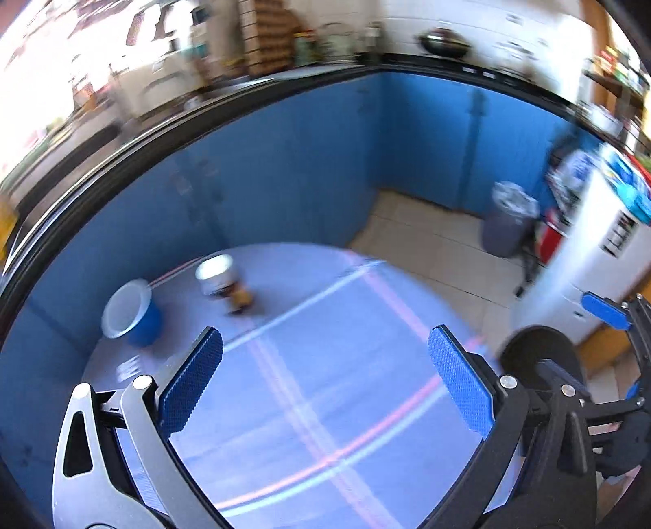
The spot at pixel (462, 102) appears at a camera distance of 0.848 m.
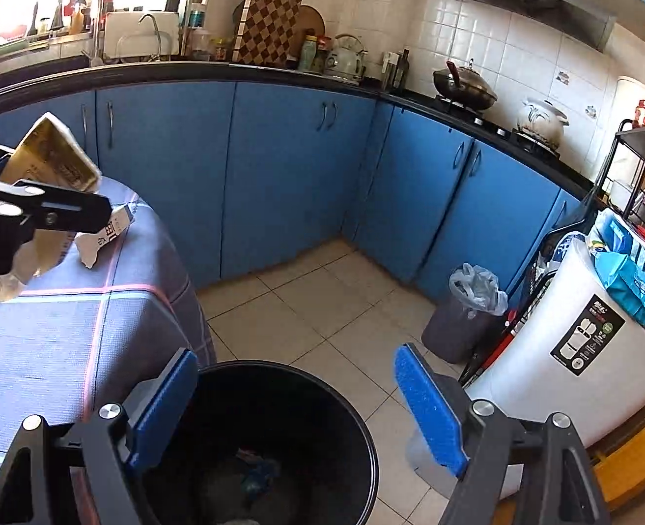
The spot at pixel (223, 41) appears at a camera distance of 0.942 m.
